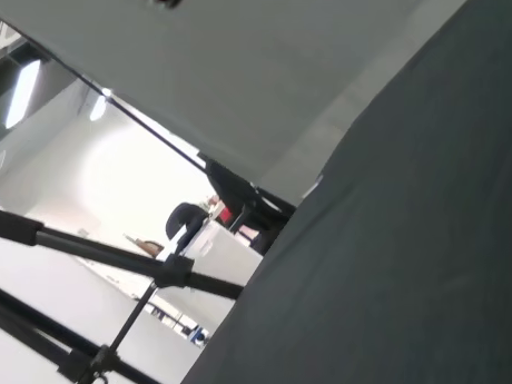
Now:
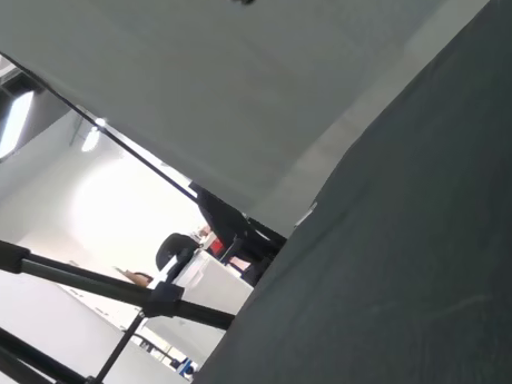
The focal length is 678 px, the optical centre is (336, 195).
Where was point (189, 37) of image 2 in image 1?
[195, 7]
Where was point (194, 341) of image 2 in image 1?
[204, 308]
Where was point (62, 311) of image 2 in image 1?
[75, 279]
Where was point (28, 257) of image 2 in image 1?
[42, 230]
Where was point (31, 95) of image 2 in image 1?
[38, 64]
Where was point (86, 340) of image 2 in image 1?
[99, 307]
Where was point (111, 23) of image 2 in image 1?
out of view
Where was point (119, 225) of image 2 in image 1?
[128, 194]
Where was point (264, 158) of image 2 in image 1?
[271, 129]
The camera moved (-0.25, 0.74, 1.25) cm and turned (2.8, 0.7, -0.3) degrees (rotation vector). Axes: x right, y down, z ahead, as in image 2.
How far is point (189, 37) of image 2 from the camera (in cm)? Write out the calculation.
In image 1: (195, 7)
Lens distortion: small
Without the rotation = (195, 7) rotated by (-2.8, -0.7, 0.3) degrees = (189, 41)
Parallax in y = 41 - 37 = 4 px, too small to triangulate
Depth ≈ 164.4 cm
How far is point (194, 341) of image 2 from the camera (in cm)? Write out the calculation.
In image 1: (204, 308)
Lens distortion: small
Without the rotation = (204, 308) rotated by (-2.8, -0.7, 0.3) degrees = (193, 342)
Parallax in x = 193 - 194 = -1 px, too small to triangulate
Depth ≈ 259.1 cm
